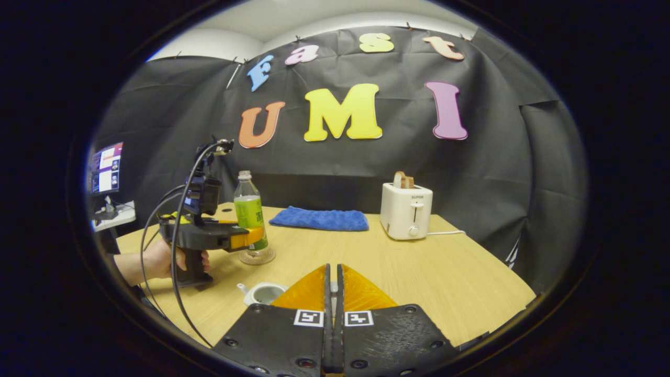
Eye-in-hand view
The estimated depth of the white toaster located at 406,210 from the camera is 425 millimeters.
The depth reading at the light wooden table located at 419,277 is 262 millimeters.
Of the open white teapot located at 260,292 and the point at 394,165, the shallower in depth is the open white teapot located at 260,292.
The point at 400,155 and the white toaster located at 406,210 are 292 millimeters apart.
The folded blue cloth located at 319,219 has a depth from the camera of 607 millimeters.
